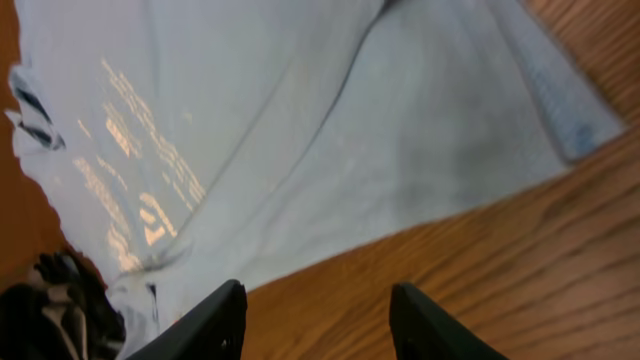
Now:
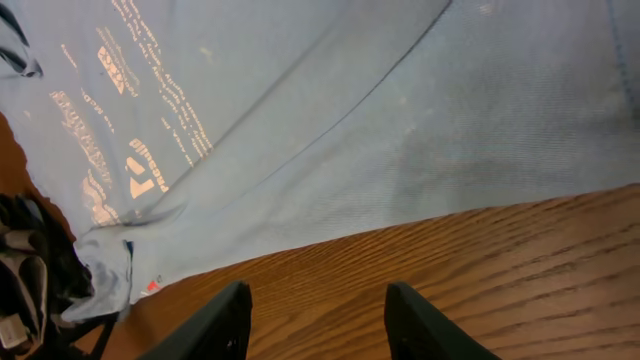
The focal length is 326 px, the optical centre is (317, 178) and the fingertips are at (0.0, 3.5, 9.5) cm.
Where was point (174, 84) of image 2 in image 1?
[168, 144]
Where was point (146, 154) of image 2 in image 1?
[155, 205]
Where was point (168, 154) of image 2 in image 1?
[172, 203]
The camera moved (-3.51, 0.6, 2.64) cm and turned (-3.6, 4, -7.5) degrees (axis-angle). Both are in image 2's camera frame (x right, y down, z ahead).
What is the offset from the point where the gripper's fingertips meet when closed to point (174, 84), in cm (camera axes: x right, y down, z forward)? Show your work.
Match in image 1: (168, 144)
Lens distortion: small
Without the rotation = (168, 144) rotated by (3.6, -4, 7.5) degrees = (145, 100)
Disparity in x = 145 - 174 = -29 px
Pixels from centre = 145 - 317 = -172 px
Depth = (focal length * move right - pixels from centre * move ahead) / disparity = (326 * (-3.51) - (-172) * 2.64) / (-29) = (-1144.26 - (-454.08)) / (-29) = -690.18 / (-29) = 23.8 cm
Right of the camera = (x - centre x) * depth / focal length = (174 - 317) * 23.8 / 326 = -10.4 cm
Down from the camera = (y - centre y) * depth / focal length = (84 - 178) * 23.8 / 326 = -6.9 cm
From the fingertips = (right, down, depth) - fingertips = (-10.4, -6.9, 23.8) - (0.0, 3.5, 9.5) = (-10.4, -10.4, 14.3) cm
Between the fingers? no
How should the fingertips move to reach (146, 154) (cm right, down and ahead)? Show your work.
Match in image 1: (155, 205)
Lens distortion: small
Without the rotation = (155, 205) rotated by (3.6, -4, 7.5) degrees = (125, 161)
Disparity in x = 125 - 146 = -21 px
Pixels from centre = 125 - 317 = -192 px
Depth = (focal length * move right - pixels from centre * move ahead) / disparity = (326 * (-3.51) - (-192) * 2.64) / (-21) = (-1144.26 - (-506.88)) / (-21) = -637.38 / (-21) = 30.4 cm
Right of the camera = (x - centre x) * depth / focal length = (146 - 317) * 30.4 / 326 = -15.9 cm
Down from the camera = (y - centre y) * depth / focal length = (154 - 178) * 30.4 / 326 = -2.2 cm
From the fingertips = (right, down, depth) - fingertips = (-15.9, -2.2, 30.4) - (0.0, 3.5, 9.5) = (-15.9, -5.7, 20.9) cm
Between the fingers? no
